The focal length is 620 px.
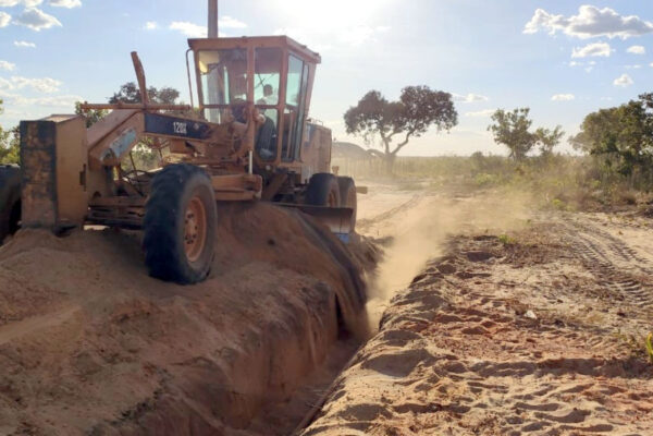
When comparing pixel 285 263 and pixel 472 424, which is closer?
pixel 472 424

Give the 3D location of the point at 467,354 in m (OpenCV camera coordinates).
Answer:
(1.18, 1.14, 5.18)

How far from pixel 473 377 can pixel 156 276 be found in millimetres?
2756

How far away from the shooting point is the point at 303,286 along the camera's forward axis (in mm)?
7043

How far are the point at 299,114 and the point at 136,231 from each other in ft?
14.0

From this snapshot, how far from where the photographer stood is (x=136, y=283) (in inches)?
199

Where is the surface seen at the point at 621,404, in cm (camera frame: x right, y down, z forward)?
(192, 122, 404)

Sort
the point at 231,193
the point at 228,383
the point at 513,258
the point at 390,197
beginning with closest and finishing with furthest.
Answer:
the point at 228,383
the point at 231,193
the point at 513,258
the point at 390,197

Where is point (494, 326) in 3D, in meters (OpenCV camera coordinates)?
(1.63, 1.05, 6.01)

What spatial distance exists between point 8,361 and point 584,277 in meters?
7.08

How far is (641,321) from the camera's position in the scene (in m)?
6.06

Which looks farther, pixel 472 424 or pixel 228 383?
pixel 228 383

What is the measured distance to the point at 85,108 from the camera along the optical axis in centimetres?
621

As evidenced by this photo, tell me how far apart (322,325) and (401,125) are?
41426 millimetres

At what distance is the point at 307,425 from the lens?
471 cm

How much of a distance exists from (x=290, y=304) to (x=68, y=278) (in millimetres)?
2358

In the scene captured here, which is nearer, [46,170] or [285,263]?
[46,170]

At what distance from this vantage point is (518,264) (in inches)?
362

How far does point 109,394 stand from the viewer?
3699mm

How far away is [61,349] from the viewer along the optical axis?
3.78 m

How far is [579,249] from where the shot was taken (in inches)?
417

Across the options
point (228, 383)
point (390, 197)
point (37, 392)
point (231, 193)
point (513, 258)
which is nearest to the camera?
point (37, 392)

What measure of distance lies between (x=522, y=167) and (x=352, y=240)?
1822 cm
